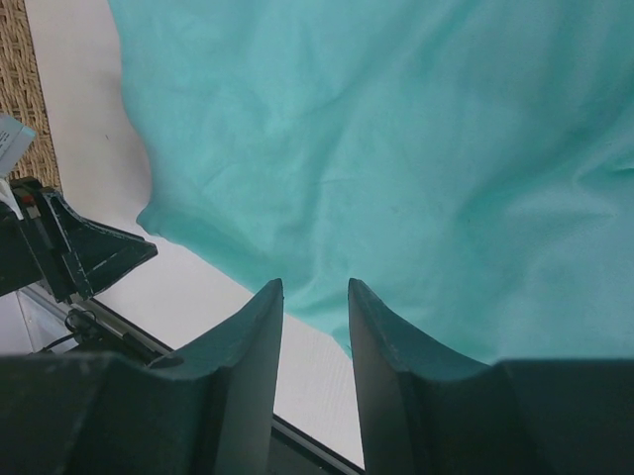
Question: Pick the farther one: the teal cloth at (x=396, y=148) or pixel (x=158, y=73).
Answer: pixel (x=158, y=73)

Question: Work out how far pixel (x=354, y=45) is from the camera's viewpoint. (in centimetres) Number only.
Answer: 25.5

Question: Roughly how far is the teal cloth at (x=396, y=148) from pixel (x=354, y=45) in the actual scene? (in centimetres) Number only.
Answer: 7.4

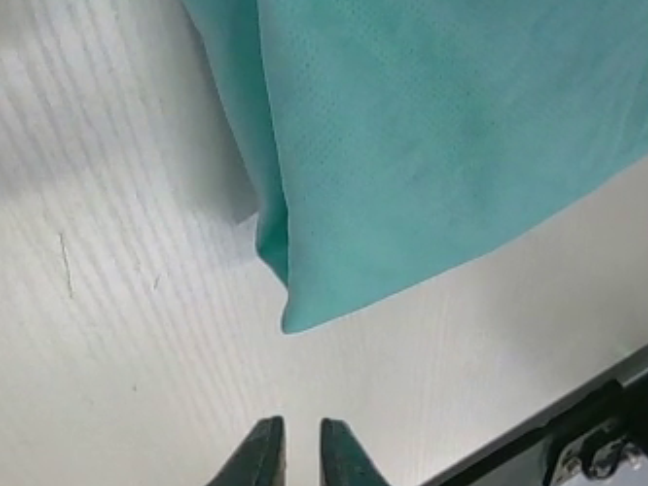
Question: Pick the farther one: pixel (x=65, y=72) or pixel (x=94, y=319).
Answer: pixel (x=94, y=319)

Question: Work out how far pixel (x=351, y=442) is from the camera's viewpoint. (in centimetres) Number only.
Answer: 12.0

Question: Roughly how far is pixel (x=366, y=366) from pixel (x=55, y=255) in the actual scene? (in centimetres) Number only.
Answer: 16.3

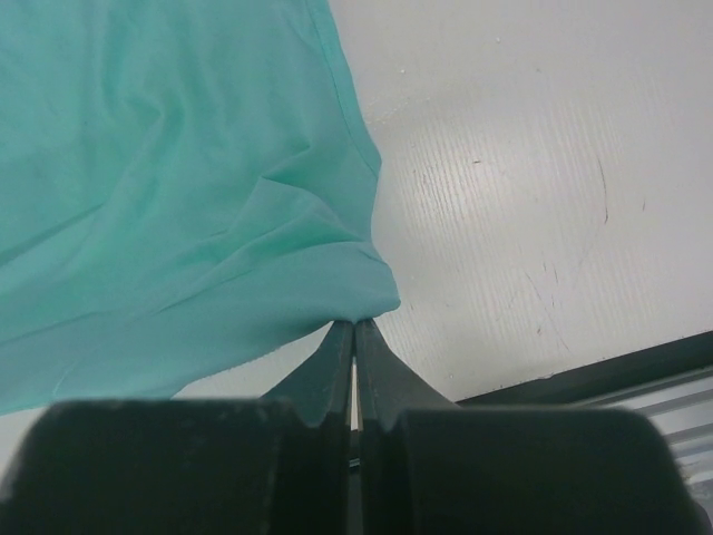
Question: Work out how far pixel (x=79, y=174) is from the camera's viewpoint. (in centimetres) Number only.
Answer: 33.1

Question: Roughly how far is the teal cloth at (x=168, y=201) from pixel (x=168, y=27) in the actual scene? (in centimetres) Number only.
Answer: 12.2

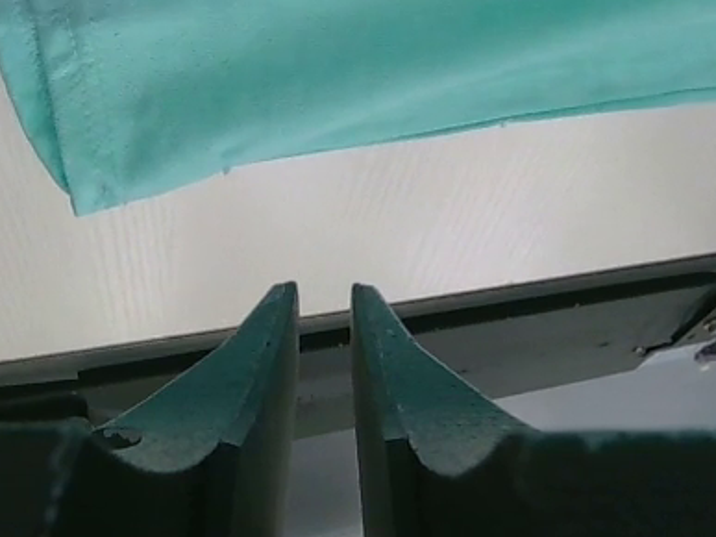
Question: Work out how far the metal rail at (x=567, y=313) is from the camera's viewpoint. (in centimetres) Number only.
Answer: 45.5

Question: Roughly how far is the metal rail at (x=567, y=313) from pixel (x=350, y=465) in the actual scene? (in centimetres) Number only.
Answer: 24.0

